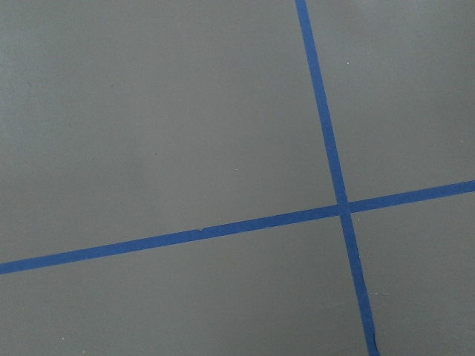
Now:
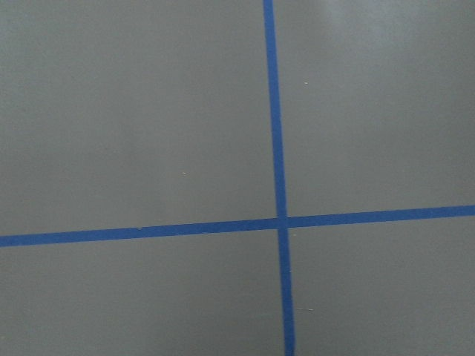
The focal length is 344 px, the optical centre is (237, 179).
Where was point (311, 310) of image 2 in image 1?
[385, 294]
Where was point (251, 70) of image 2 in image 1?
[292, 57]
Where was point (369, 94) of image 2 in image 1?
[416, 67]
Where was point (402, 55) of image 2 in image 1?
[444, 23]
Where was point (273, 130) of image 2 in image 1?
[322, 115]
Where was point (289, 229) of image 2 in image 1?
[351, 214]
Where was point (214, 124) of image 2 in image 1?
[262, 116]
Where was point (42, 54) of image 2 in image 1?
[79, 66]
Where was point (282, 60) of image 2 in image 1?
[322, 43]
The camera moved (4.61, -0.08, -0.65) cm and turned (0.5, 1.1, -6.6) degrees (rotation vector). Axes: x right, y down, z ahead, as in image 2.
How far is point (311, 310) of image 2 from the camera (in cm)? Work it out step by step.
Same point in image 1: (385, 294)
Lens distortion: small
Without the rotation = (385, 294) rotated by (-0.5, -1.1, 6.6) degrees = (363, 312)
Shift in x = 363 − 311 = 52 px
Pixels from centre = 363 − 237 = 126 px
Depth = (focal length × move right − pixels from centre × move ahead) ÷ shift = (344 × 4.61 − 126 × (-0.65)) ÷ 52 = (1585.84 − (-81.9)) ÷ 52 = 1667.74 ÷ 52 = 32.1 cm
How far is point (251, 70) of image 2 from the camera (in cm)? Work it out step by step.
Same point in image 1: (292, 57)
Lens distortion: small
Without the rotation = (292, 57) rotated by (-0.5, -1.1, 6.6) degrees = (298, 67)
Shift in x = 298 − 251 = 47 px
Pixels from centre = 298 − 237 = 61 px
Depth = (focal length × move right − pixels from centre × move ahead) ÷ shift = (344 × 4.61 − 61 × (-0.65)) ÷ 47 = (1585.84 − (-39.65)) ÷ 47 = 1625.49 ÷ 47 = 34.6 cm
